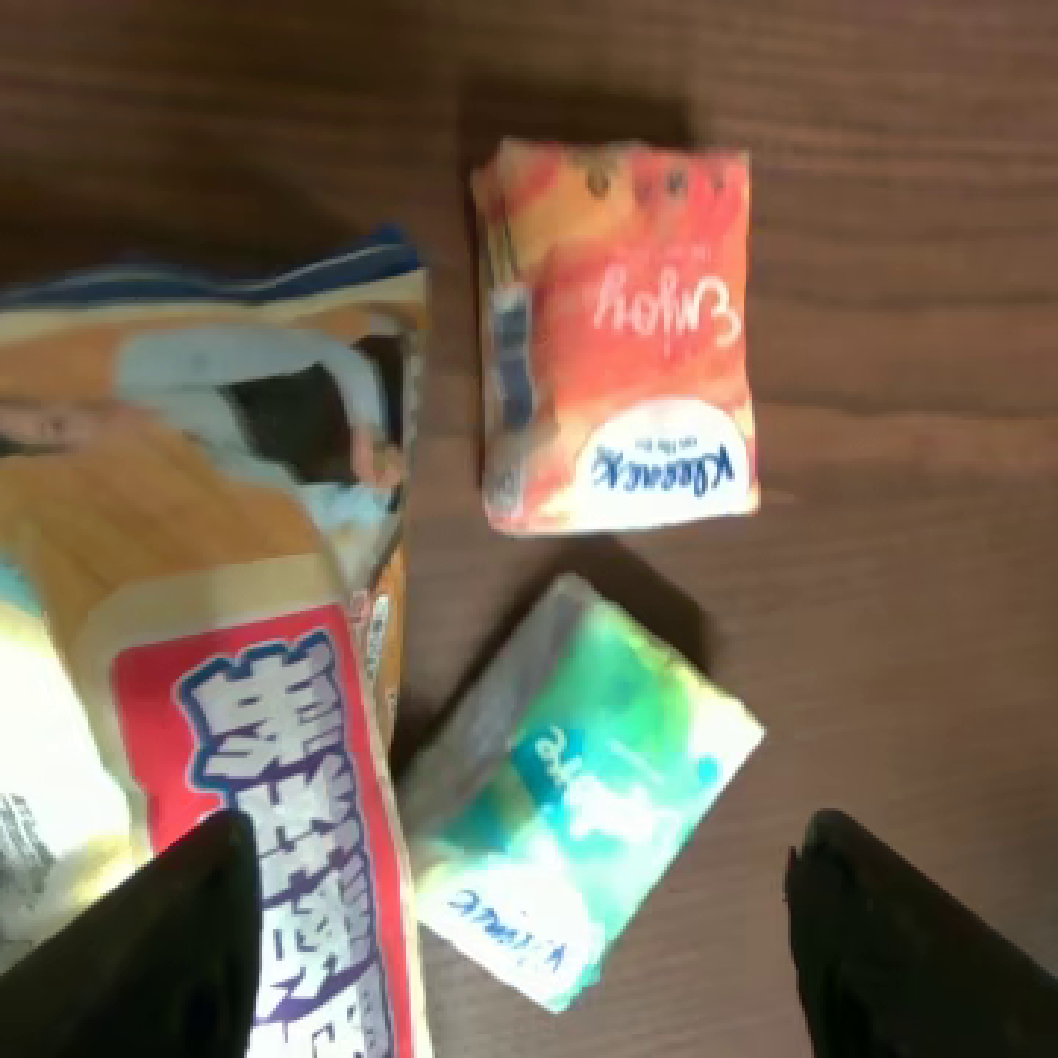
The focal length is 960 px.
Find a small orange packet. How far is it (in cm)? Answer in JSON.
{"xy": [612, 221], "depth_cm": 17.1}
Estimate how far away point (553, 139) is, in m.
0.199
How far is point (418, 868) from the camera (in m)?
0.178
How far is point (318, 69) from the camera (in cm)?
18.4
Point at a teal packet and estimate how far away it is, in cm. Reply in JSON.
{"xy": [580, 762], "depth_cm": 18.1}
